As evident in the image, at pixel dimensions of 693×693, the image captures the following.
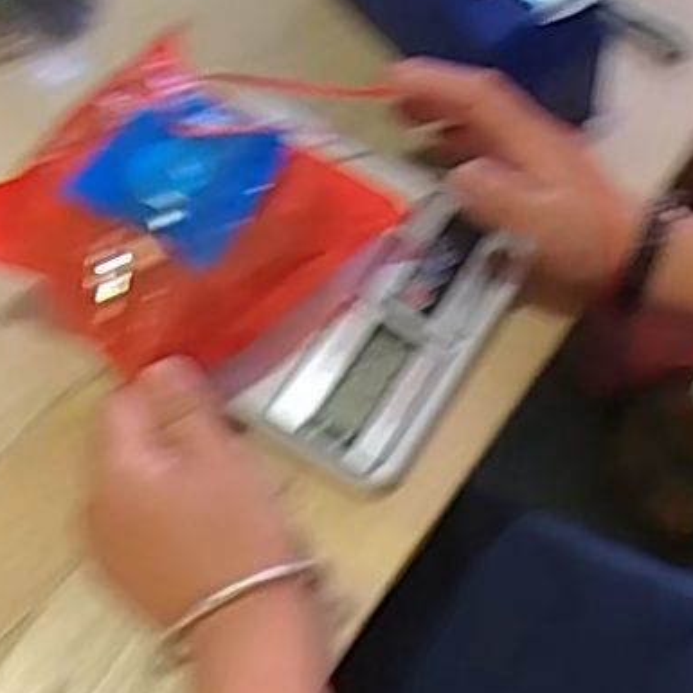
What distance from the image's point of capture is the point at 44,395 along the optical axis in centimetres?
48.6

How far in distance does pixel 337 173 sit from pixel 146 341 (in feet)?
0.37

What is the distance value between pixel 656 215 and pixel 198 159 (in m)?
0.21

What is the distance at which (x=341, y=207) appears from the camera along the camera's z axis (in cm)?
45.6

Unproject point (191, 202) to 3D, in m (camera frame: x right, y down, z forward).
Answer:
(-0.063, -0.060, 0.427)

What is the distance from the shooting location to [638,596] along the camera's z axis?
1.698 feet

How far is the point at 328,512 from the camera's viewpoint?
45.1cm

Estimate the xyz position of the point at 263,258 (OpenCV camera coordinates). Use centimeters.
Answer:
(-3.4, -3.8, 43.8)

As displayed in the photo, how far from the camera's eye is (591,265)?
1.503ft

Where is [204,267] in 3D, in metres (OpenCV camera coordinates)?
(-0.058, -0.034, 0.428)

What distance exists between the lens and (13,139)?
1.891 feet

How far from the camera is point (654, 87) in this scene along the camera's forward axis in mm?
578

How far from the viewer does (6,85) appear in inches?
22.87

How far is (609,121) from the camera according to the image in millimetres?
557
